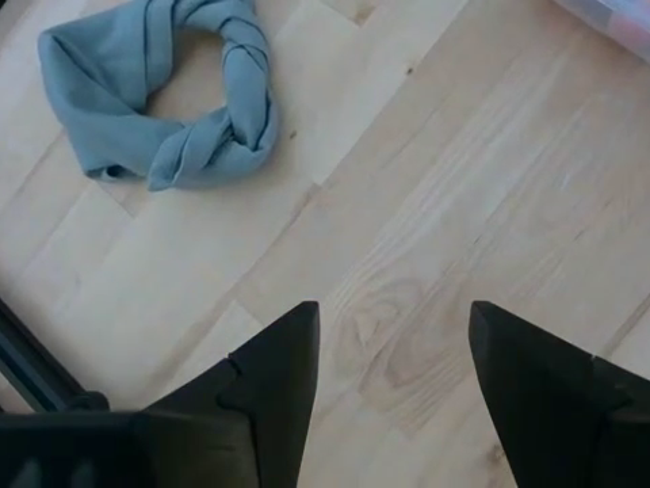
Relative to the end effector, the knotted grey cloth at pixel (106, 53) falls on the left.
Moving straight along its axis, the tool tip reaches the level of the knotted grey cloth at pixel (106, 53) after 0.22 m.
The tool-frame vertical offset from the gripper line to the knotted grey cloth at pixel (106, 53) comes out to 0.08 m up.
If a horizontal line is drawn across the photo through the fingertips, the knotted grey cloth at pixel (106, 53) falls above it.
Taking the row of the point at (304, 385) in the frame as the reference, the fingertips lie above it.
